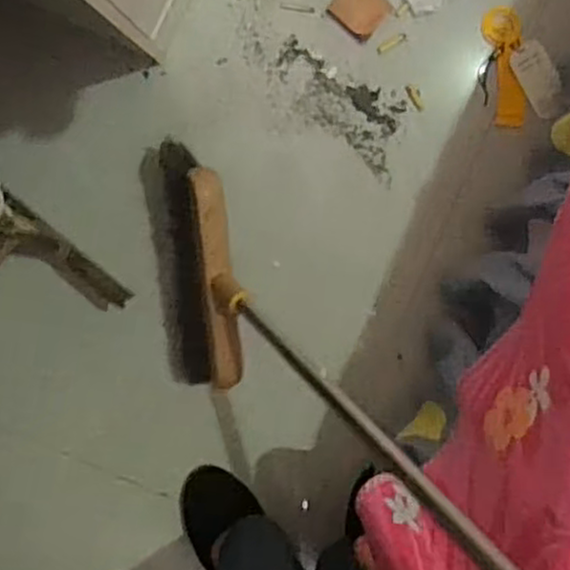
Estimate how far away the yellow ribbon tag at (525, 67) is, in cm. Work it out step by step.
Endpoints: (502, 6), (520, 127)
Physical span ≈ 15.5 cm
Apparent span = √((520 − 502)² + (127 − 6)²) = 122 px
Focal length ≈ 730 px
Distance from the camera = focal length × physical span ÷ apparent span = 730 × 15.5 ÷ 122 = 92.7 cm
